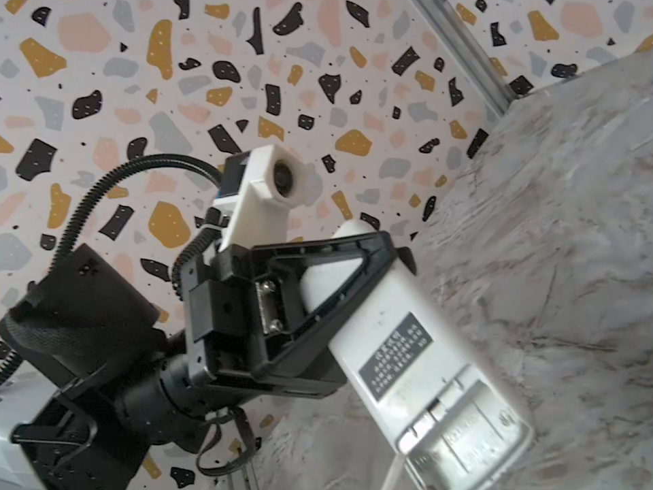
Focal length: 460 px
1. In this picture, how far from the camera is the remote at (411, 373)?
approx. 191 millimeters
2. In this picture, how far from the camera is the point at (151, 278)?
approx. 720 millimeters
3. In this picture, how far from the camera is the point at (202, 236)?
approx. 301 millimeters
4. In this picture, how far from the camera is the point at (170, 47)?
approx. 727 millimeters
5. In this picture, how far from the camera is the point at (37, 65)?
approx. 684 millimeters
6. In this picture, how far from the camera is the point at (264, 286)?
approx. 240 millimeters
7. From this vantage point, how far off is the point at (248, 397)?
approx. 254 millimeters
8. How far is the point at (435, 148) from me, looking through this camera?
approx. 836 millimeters
